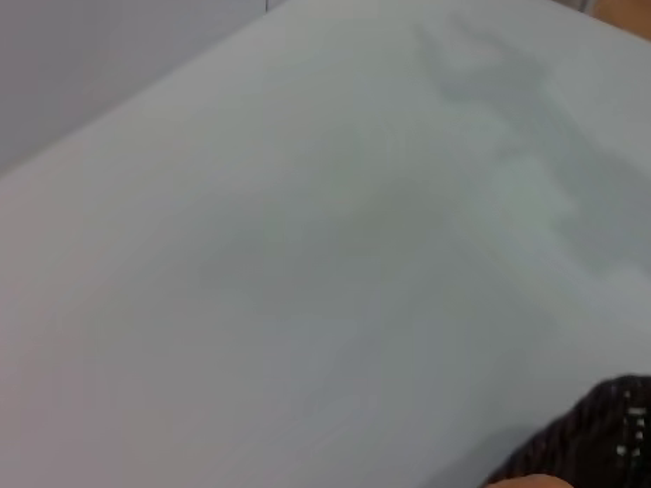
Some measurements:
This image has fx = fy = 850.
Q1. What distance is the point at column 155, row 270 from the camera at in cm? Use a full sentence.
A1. The distance between the camera and the point at column 155, row 270 comes out to 56.2 centimeters.

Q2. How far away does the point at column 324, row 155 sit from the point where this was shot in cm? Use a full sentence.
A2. From the lens, the point at column 324, row 155 is about 65.4 centimeters away.

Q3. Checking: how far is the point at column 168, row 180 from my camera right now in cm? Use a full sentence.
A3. The estimated depth of the point at column 168, row 180 from the camera is 62.1 centimeters.

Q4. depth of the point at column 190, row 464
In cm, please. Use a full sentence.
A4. The point at column 190, row 464 is at a depth of 47.1 centimeters.

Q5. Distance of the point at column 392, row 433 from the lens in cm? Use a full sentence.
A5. Seen from the camera, the point at column 392, row 433 lies at a depth of 49.2 centimeters.

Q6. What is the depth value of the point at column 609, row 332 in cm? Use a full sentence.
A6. Looking through the camera, the point at column 609, row 332 is about 55.0 centimeters away.

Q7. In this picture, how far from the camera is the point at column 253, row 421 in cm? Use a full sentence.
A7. The point at column 253, row 421 lies at roughly 49.2 centimeters from the camera.

